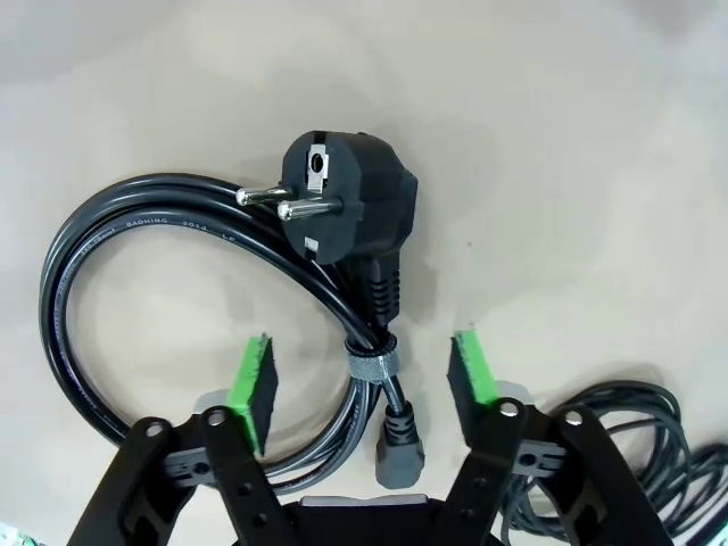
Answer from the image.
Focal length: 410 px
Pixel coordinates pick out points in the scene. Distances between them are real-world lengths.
- distance the point at <660, 493> to the point at <482, 233>: 29.0 cm.
- distance from camera to the point at <660, 493>: 24.0 cm.
- which nearer the point at <505, 55> or the point at <537, 428>: The point at <537, 428>.
- the point at <505, 55>–the point at <689, 480> distance: 34.8 cm.
